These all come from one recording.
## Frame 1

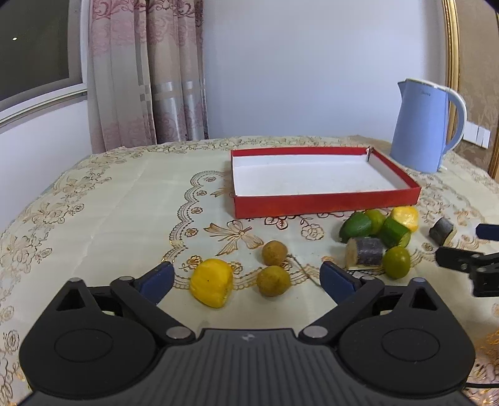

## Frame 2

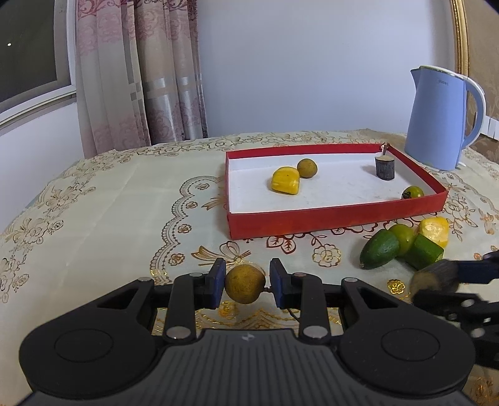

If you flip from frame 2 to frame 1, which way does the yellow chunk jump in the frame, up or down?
down
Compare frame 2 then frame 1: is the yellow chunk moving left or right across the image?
left
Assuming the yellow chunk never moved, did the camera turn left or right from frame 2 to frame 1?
right
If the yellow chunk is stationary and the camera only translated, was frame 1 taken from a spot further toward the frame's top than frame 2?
yes
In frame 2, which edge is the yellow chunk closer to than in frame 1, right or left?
right
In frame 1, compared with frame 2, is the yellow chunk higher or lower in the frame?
lower
